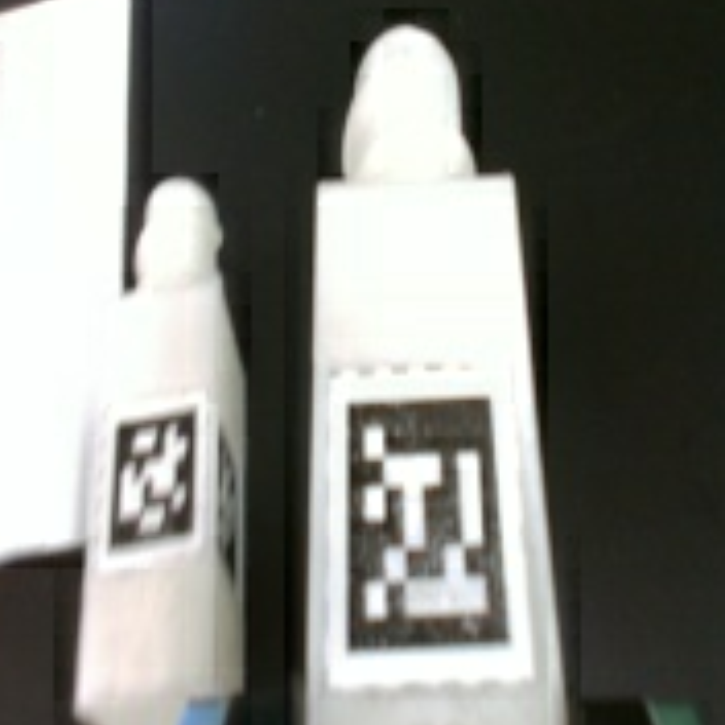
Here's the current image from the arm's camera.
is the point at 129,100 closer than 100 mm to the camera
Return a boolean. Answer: false
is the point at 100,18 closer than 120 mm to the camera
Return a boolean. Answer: false
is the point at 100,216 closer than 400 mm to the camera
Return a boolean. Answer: true
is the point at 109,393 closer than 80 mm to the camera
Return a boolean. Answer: false
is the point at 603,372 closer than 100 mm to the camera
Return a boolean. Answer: false
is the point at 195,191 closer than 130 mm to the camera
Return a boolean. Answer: false
